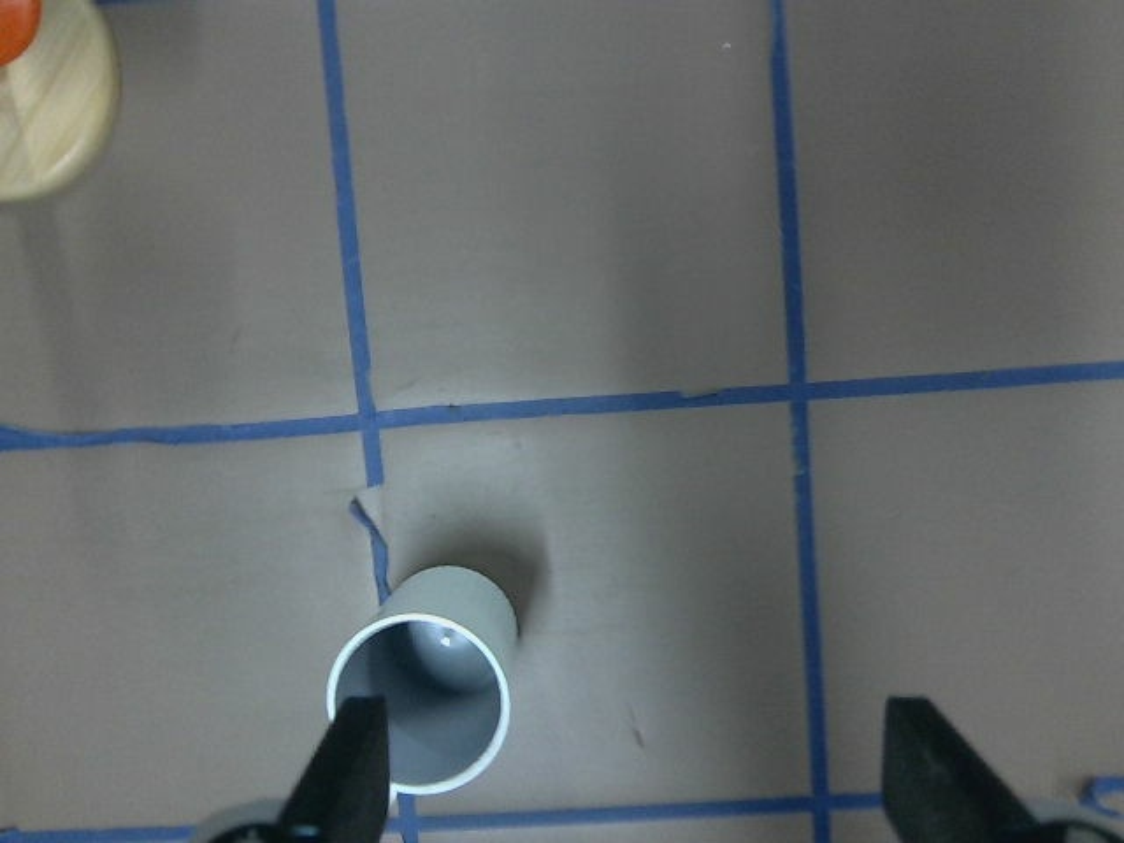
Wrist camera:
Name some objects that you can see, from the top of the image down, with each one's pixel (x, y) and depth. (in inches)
round wooden object: [58, 100]; 16.6 in
white cup: [439, 648]; 18.2 in

